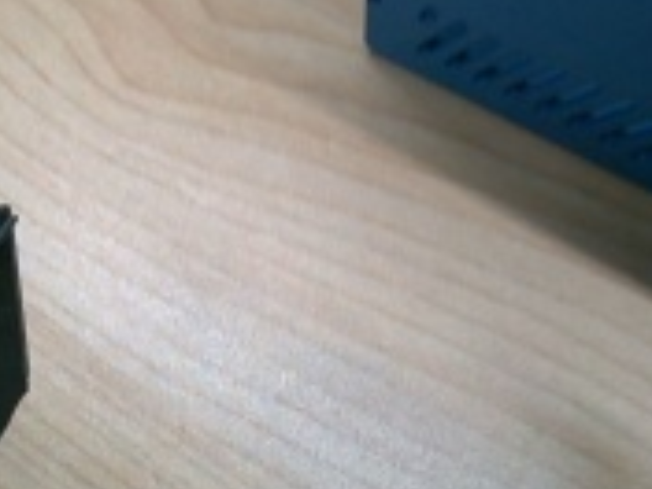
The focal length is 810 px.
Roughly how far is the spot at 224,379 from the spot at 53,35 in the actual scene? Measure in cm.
Roughly 9.1 centimeters in a straight line.
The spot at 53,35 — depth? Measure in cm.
Roughly 17.5 centimeters from the viewpoint.
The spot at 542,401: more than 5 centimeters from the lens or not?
Yes.
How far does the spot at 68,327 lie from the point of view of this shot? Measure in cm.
Its depth is about 14.1 centimeters.
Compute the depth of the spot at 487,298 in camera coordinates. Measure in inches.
It's roughly 5.5 inches from the lens.
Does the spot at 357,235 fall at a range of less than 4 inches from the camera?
No.
